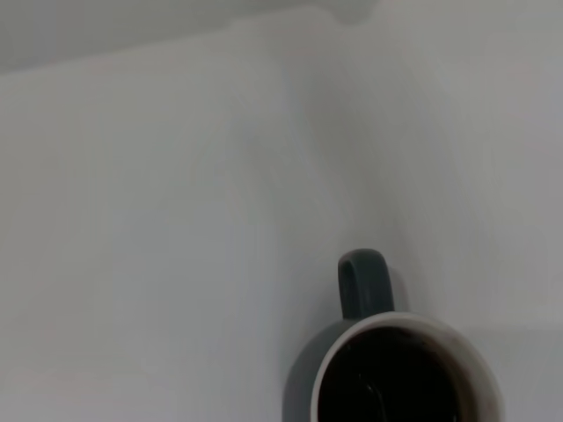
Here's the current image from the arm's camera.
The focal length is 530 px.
Checking: how far is point 47,251 from my camera right now (centimetres)? Roughly is fine. Just the number.
31
Straight-line distance, point 458,283 to point 492,239 (centimetres)? Roughly is fine. Just the number.
4
Point 458,283 closer than point 422,25?
yes
Could you work out the distance between point 422,25 and point 157,170 (centimetres)? Roughly is fine. Just the number.
21
Please tell me the depth of point 348,138 as seen from the camera. Use centimetres. Roughly is fine. Just the number.
35
Depth of point 492,239 from the viewer (centimetres)? Roughly is fine. Just the number.
33
Any idea how far point 348,138 is from point 134,340 (centimetres)? Roughly is fine. Just the number.
18
